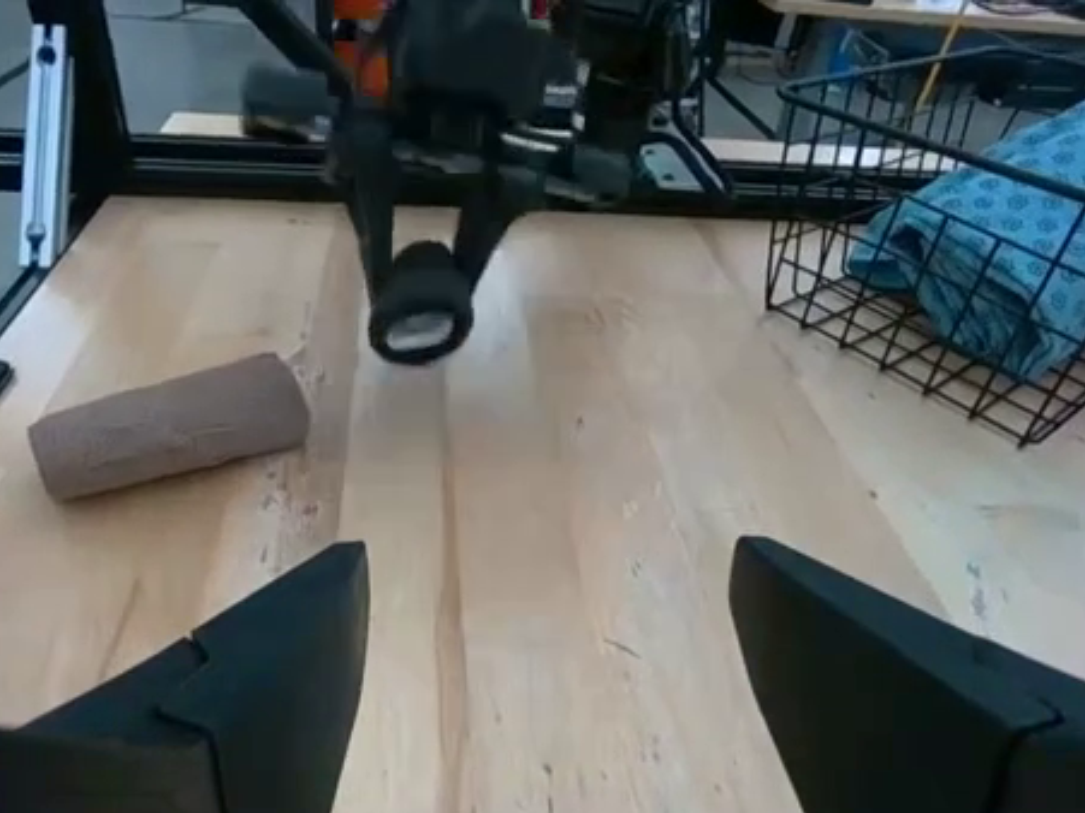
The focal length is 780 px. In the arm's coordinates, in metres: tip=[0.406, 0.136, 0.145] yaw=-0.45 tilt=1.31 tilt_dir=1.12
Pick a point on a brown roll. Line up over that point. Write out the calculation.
Brown roll: at (193, 422)
Spot straight below the gripper: below the image
Error right in the image ≈ -0.123 m
Error up in the image ≈ 0.184 m
Image right, in the arm's axes = (cos(yaw), sin(yaw)) = (cos(-0.45), sin(-0.45)) = (0.900, -0.435)
Image up, in the arm's axes = (-sin(yaw), cos(yaw)) = (0.435, 0.900)
Move = error right · image right + error up · image up = -0.123 · (0.900, -0.435) + 0.184 · (0.435, 0.900) = (-0.031, 0.219) m
Goal = tip + move = (0.406, 0.136) + (-0.031, 0.219) = (0.375, 0.355) m
Distance to move = √((-0.031)² + 0.219²) = 0.221 m
Lined up to begin with (within 0.02 m)? 0.221 ≥ 0.02, so no
